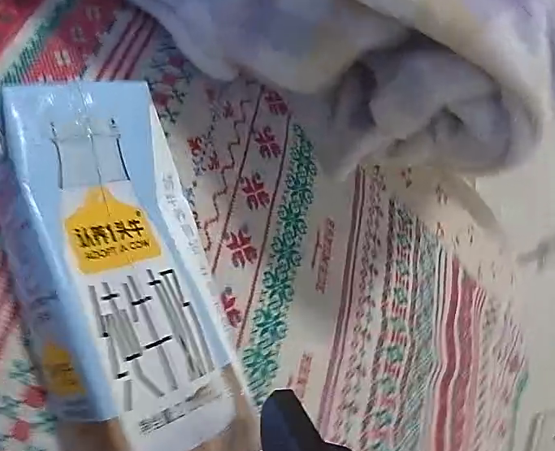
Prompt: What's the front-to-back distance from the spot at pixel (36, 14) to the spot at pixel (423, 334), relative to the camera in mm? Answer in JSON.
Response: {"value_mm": 147}

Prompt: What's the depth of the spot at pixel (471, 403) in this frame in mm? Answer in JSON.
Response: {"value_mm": 349}

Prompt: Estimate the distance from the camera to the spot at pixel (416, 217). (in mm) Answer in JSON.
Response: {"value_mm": 314}

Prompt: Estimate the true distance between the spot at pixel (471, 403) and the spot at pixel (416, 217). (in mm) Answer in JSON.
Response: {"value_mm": 150}

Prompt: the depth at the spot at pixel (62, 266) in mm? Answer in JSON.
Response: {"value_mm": 121}

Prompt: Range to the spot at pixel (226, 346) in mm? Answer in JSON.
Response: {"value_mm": 158}

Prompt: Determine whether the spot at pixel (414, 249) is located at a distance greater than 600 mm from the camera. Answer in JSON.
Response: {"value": false}

